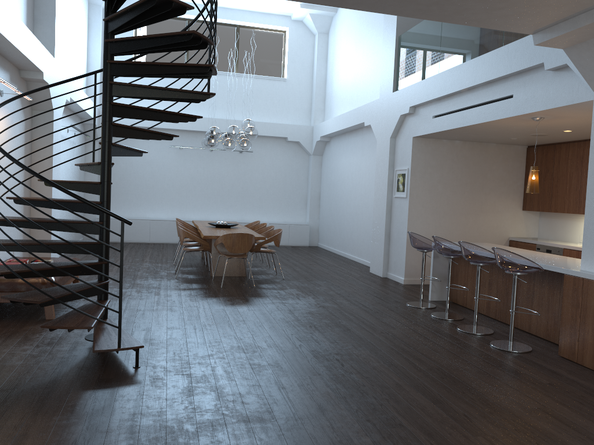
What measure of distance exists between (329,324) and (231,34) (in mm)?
10752

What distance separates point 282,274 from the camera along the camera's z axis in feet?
28.8

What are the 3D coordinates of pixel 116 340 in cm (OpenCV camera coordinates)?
(-149, 98, 425)

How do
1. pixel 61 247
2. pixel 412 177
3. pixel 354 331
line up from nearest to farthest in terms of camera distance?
pixel 61 247 < pixel 354 331 < pixel 412 177

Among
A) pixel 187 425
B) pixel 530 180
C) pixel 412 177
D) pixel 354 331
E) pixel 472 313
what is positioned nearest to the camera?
pixel 187 425

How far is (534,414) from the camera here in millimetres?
3590

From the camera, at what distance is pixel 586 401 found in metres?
3.87

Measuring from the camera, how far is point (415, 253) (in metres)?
8.81

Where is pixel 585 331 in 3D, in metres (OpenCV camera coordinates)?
(2.64, 0.99, 4.70)

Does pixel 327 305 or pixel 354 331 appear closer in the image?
pixel 354 331

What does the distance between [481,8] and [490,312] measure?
12.7 ft

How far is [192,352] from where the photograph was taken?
4.62 meters

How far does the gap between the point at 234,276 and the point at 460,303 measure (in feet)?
12.1

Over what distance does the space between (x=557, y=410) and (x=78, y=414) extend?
10.8ft

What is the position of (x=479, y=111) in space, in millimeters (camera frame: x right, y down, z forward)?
(2413, -1469, 6804)

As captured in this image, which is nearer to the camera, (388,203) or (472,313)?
(472,313)

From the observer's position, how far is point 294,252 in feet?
41.9

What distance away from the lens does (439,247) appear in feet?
20.8

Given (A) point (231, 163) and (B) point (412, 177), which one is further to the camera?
(A) point (231, 163)

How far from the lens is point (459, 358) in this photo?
4793mm

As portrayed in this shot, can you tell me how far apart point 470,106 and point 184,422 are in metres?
5.67

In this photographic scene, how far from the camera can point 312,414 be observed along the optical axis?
11.3ft

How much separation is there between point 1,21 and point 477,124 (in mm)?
5763
